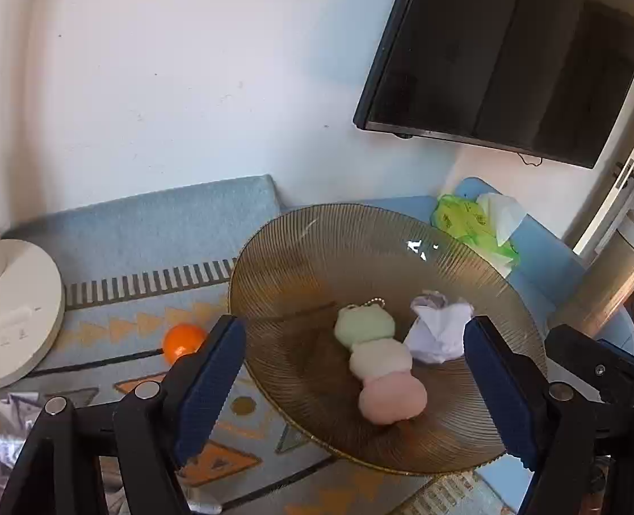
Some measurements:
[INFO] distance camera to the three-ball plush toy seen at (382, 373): 26.2 cm.
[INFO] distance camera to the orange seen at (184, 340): 23.3 cm.
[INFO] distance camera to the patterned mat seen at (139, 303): 28.1 cm.
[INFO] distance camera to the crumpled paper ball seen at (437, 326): 27.1 cm.
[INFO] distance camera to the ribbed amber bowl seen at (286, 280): 30.7 cm.
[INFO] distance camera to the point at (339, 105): 38.7 cm.
